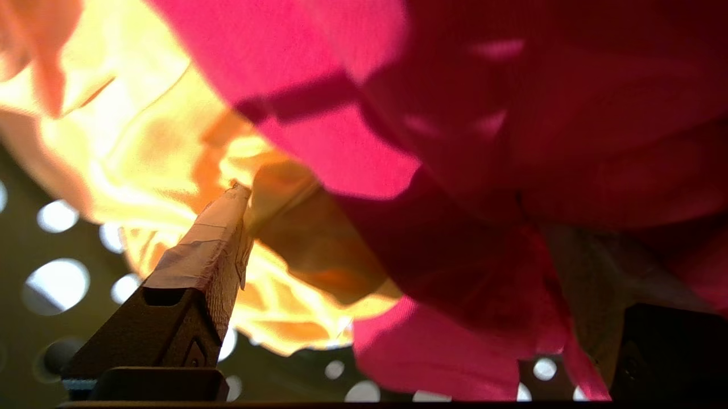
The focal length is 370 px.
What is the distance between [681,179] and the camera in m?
0.098

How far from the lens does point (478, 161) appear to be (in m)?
0.105

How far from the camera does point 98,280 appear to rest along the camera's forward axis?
0.134 meters

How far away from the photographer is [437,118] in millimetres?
101

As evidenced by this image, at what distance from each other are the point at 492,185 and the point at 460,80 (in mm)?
33

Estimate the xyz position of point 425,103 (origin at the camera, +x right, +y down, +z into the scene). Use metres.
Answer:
(0.017, -0.027, 0.098)

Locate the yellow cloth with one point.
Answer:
(170, 142)

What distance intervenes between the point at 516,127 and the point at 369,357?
10.5 centimetres

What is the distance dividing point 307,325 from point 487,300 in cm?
6.8

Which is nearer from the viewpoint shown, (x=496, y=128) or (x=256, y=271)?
(x=496, y=128)

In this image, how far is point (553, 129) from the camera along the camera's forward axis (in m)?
0.099

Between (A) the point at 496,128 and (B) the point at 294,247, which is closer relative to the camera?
(A) the point at 496,128

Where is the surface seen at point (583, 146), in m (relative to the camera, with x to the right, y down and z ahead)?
(0.061, -0.015, 0.101)

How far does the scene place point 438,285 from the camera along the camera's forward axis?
0.130 metres

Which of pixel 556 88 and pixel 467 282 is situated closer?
pixel 556 88

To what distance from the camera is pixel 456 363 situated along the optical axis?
145 millimetres

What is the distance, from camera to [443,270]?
0.128 metres

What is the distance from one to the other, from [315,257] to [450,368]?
0.072 metres
